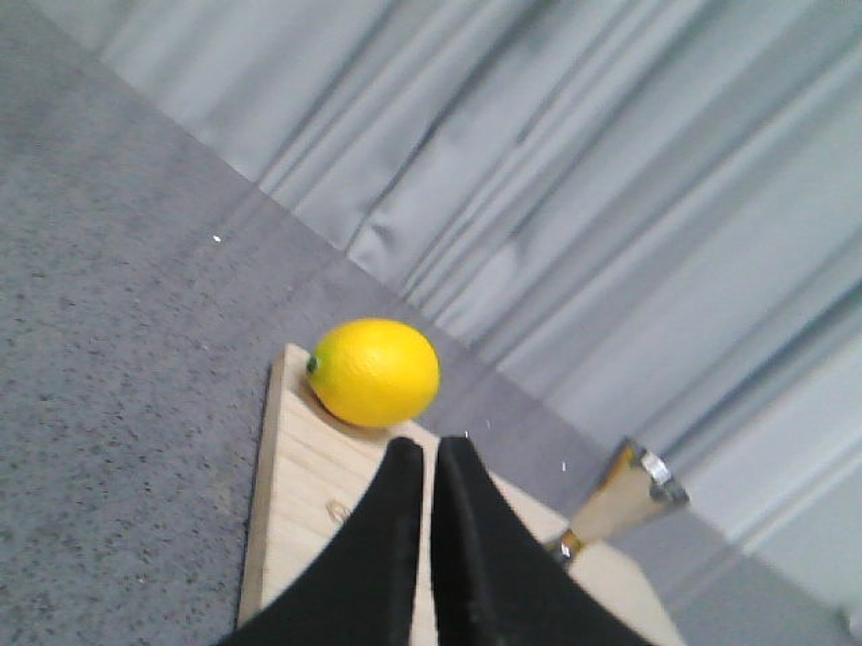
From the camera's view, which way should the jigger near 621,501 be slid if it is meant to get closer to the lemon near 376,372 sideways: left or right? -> left
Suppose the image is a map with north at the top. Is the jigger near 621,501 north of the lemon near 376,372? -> no
